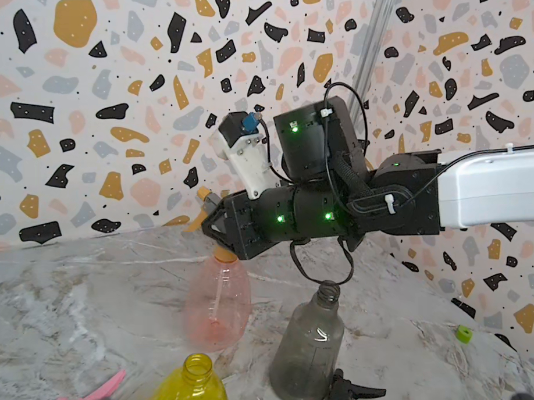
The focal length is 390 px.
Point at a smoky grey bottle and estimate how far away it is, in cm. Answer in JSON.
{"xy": [303, 365], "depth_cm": 48.1}
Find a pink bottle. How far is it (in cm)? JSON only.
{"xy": [217, 307], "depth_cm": 52.2}
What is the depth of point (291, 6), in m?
0.776
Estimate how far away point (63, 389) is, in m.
0.431
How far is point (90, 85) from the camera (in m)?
0.585
